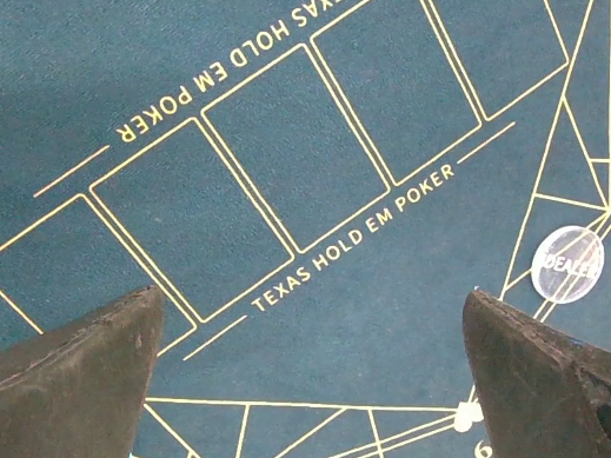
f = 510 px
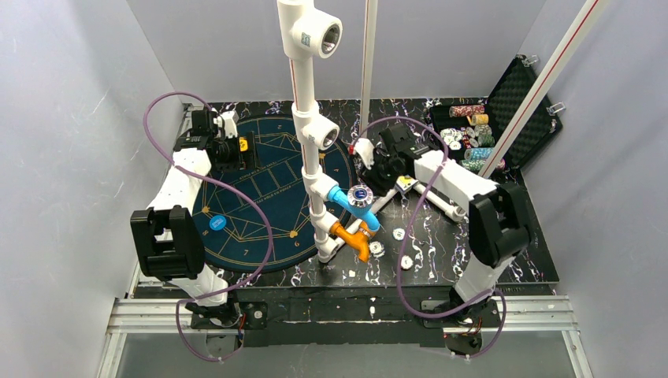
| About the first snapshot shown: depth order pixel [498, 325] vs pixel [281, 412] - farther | Pixel [281, 412]. |
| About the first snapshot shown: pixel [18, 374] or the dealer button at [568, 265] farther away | The dealer button at [568, 265]. |
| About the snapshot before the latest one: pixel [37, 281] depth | 24.3 cm. |
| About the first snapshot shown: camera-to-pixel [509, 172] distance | 29.1 cm. |
